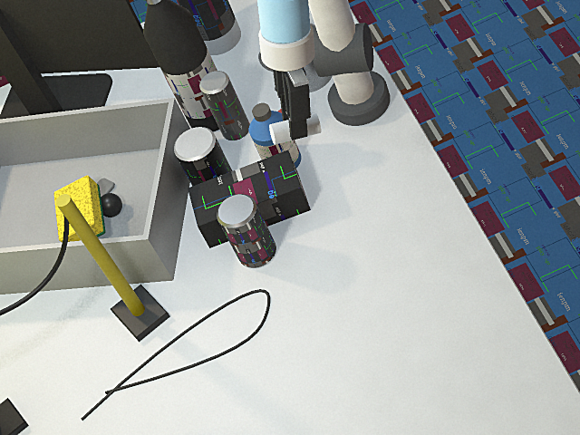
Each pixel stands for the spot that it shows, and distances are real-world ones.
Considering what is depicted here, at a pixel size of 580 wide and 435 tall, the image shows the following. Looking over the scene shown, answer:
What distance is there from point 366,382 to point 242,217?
0.32m

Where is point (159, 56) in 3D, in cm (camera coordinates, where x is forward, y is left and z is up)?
(207.5, 22.0, 27.2)

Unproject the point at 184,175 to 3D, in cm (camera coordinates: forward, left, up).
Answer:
(213.5, 18.4, 7.3)

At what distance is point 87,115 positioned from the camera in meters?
2.17

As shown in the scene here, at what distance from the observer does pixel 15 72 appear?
224.1 cm

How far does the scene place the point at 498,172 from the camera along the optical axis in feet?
9.46

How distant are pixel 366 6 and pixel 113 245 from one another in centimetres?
158.1

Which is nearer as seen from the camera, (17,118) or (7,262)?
(7,262)

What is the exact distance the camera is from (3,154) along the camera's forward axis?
2.28 m

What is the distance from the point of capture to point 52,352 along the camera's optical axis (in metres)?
2.02

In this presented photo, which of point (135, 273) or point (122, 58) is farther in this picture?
point (122, 58)

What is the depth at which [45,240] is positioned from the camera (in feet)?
7.11

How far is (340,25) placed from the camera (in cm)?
197.9

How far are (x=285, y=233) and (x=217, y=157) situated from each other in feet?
0.57

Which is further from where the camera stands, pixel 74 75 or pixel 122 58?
pixel 74 75

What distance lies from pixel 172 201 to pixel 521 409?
0.69m

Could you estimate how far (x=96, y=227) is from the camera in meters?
2.07

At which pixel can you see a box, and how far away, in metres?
[256, 182], 2.030 metres
